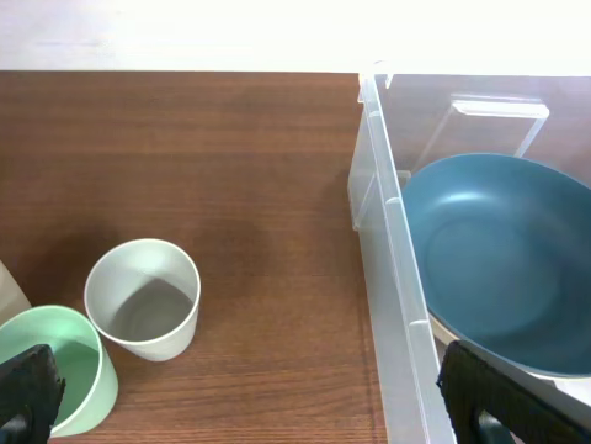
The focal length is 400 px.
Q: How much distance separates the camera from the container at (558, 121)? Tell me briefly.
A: 37.6 cm, roughly.
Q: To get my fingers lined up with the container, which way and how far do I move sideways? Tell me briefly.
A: Looks like 28.8 cm to the right.
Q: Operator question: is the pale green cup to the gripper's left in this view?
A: yes
